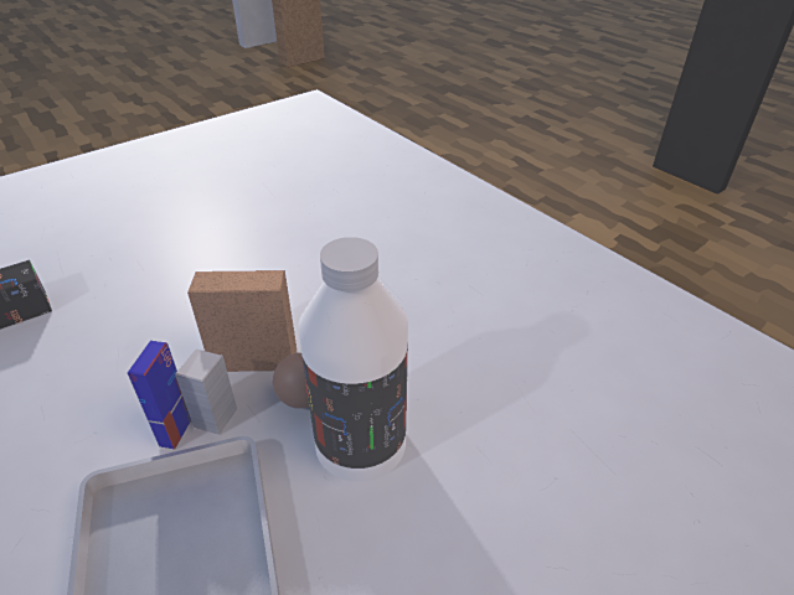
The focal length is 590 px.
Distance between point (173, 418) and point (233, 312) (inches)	3
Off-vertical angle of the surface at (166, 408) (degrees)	0
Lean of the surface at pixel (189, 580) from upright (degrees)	90
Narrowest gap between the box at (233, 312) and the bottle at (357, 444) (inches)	2
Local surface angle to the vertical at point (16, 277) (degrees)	89
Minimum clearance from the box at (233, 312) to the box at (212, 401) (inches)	1
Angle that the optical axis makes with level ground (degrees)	40
